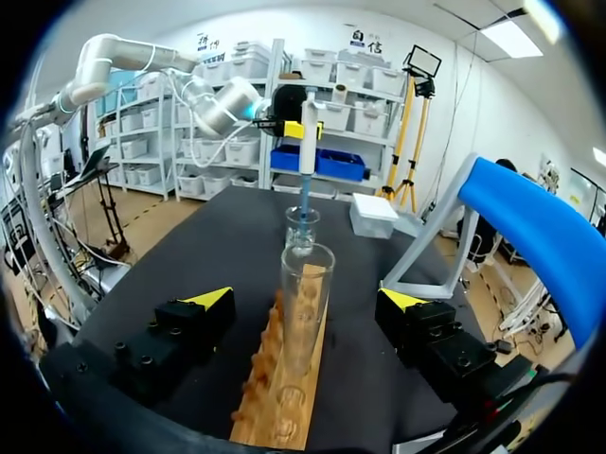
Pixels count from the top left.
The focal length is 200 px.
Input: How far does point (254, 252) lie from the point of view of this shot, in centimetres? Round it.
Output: 39 centimetres.
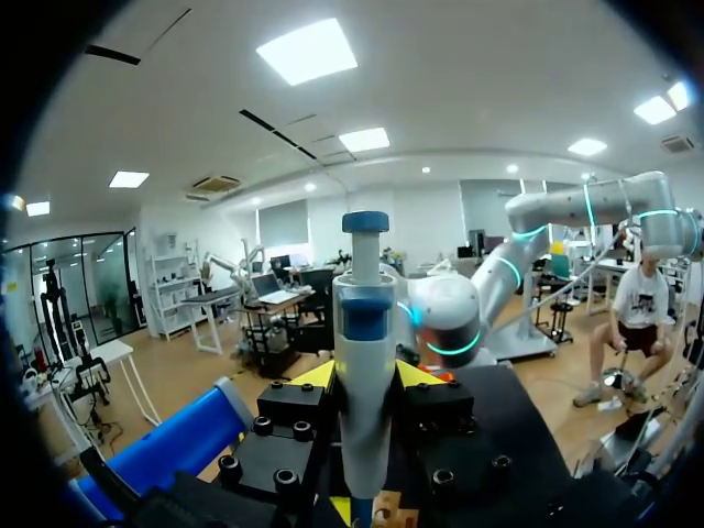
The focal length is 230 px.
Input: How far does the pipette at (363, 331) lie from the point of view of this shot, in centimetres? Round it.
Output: 8 centimetres.
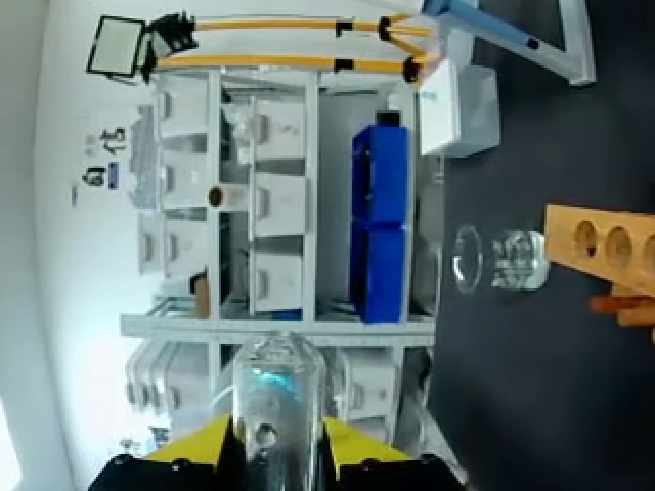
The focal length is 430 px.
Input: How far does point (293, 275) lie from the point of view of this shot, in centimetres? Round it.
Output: 189 centimetres.
